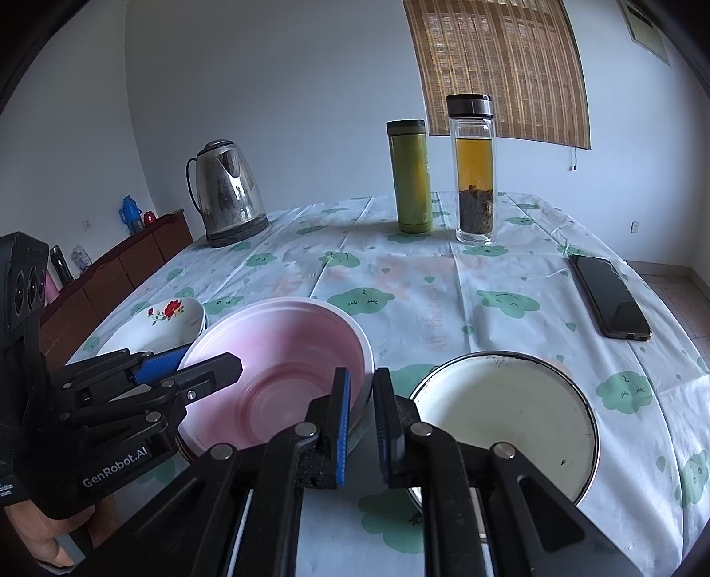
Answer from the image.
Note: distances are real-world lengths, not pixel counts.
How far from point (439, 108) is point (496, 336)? About 1.689 meters
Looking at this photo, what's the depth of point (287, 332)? About 0.182 meters
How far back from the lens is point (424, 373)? About 0.198 meters
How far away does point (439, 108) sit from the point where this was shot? About 1.293 meters
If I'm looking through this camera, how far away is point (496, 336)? About 0.212 meters
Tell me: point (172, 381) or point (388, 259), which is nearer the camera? Point (172, 381)
